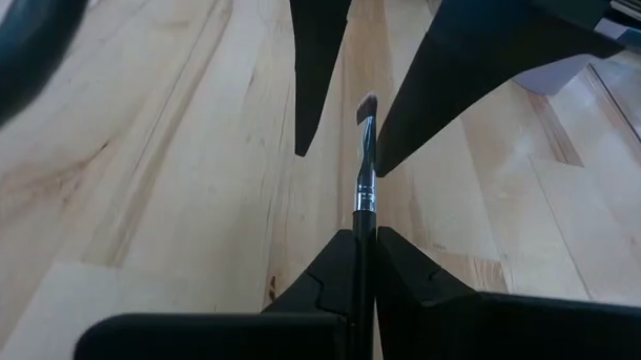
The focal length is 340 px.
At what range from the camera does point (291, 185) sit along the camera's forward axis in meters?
0.154

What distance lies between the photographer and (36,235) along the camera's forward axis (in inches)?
4.57

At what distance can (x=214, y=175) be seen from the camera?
0.483ft

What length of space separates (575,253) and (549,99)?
144 millimetres

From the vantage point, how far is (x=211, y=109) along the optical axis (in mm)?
170

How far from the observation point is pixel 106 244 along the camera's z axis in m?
0.120

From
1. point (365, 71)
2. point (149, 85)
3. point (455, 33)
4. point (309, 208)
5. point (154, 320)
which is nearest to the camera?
point (154, 320)

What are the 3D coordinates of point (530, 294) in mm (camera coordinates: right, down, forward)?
(94, 51, 149)

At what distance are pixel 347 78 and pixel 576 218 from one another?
0.509ft

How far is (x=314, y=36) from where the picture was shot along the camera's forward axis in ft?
0.309

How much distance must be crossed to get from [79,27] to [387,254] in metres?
0.201

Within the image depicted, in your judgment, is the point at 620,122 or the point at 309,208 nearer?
the point at 309,208

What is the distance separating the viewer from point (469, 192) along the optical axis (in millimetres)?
178

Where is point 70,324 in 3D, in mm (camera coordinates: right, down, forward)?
(-76, 44, 103)

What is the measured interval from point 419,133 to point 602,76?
31.7 cm

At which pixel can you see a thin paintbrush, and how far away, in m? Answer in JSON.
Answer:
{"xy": [363, 176], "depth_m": 0.121}

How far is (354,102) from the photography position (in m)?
0.200

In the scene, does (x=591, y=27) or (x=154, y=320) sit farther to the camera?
(x=591, y=27)
